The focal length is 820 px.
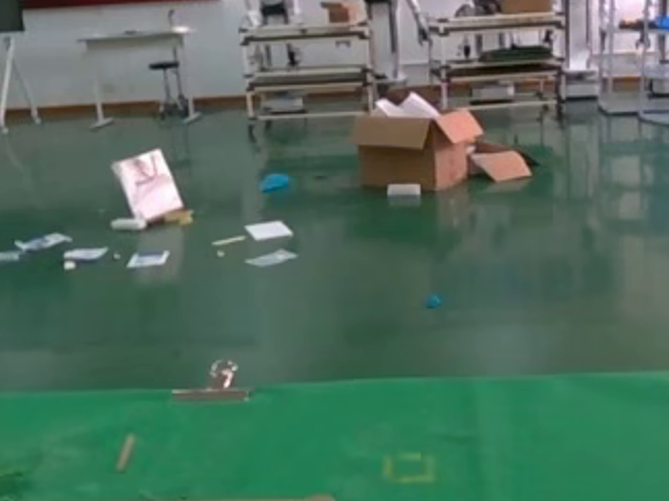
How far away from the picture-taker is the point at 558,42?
6.553 m

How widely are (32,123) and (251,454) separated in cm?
716.3

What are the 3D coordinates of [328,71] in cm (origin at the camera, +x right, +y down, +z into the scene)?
(-3.9, -144.9, 660.8)

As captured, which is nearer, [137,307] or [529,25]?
[137,307]

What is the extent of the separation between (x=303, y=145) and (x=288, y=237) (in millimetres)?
1949

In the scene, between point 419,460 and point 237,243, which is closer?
point 419,460

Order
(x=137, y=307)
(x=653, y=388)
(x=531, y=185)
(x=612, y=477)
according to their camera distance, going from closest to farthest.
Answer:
1. (x=612, y=477)
2. (x=653, y=388)
3. (x=137, y=307)
4. (x=531, y=185)

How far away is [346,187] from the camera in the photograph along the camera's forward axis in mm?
4862

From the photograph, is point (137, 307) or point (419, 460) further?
point (137, 307)

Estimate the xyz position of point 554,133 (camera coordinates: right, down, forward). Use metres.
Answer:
(1.618, -0.863, 5.846)

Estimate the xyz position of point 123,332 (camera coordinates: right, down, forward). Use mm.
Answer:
(-774, 303, 3114)

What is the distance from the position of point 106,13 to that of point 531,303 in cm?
498.0

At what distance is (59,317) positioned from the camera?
10.773 ft

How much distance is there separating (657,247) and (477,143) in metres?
1.465

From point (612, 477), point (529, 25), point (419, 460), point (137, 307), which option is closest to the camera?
point (612, 477)

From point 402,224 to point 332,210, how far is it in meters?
0.490

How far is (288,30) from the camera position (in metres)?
6.408

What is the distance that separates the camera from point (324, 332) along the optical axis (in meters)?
2.982

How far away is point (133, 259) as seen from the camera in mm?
3869

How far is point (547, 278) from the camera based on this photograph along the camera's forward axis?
10.979ft

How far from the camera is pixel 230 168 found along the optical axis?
537.8 centimetres

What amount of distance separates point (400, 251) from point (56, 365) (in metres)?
1.582

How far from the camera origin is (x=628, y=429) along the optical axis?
647 mm
